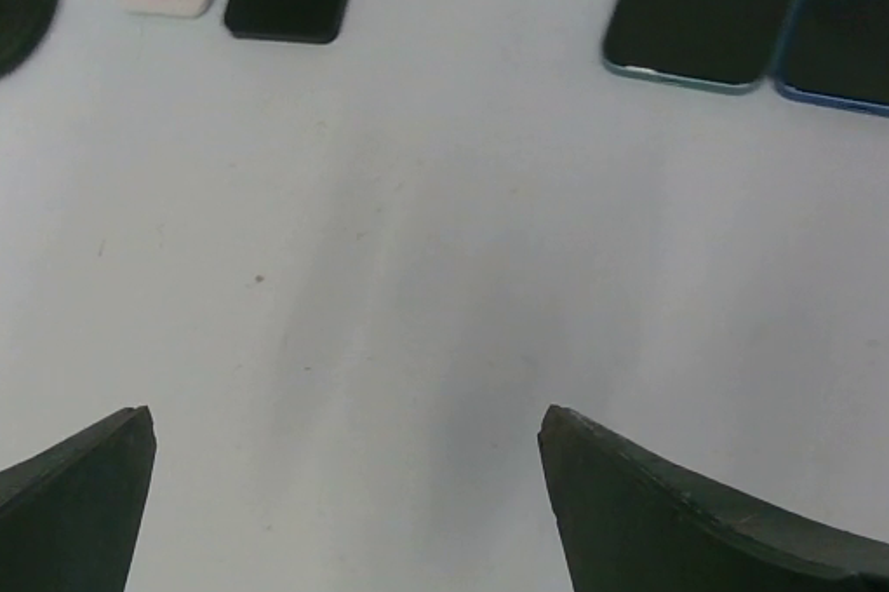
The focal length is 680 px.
Measured against the claw, the black phone near (839, 61) lies right.
Moving straight along its axis, the tool tip reaches the level of the black phone near (839, 61) after 17.7 cm.
